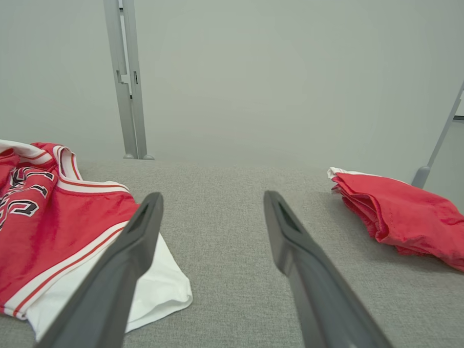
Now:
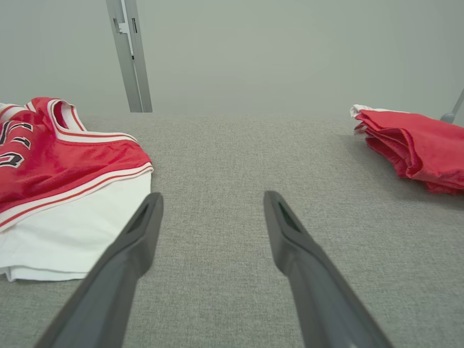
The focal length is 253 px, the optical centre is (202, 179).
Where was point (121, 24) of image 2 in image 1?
[123, 76]
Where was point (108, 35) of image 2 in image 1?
[110, 83]
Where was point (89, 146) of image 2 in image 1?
[86, 196]
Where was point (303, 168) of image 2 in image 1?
hidden
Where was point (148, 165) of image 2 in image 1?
hidden
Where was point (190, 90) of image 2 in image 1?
[183, 136]
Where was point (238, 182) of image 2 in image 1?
[224, 238]
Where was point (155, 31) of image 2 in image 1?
[154, 83]
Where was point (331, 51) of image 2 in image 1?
[314, 108]
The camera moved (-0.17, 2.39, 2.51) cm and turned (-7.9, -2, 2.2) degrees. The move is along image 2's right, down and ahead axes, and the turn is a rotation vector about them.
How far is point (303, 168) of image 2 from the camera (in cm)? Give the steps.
Match in image 1: hidden, so can't triangulate
Depth ≈ 29.8 cm
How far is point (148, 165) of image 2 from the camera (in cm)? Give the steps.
Match in image 1: hidden, so can't triangulate
Depth ≈ 28.9 cm
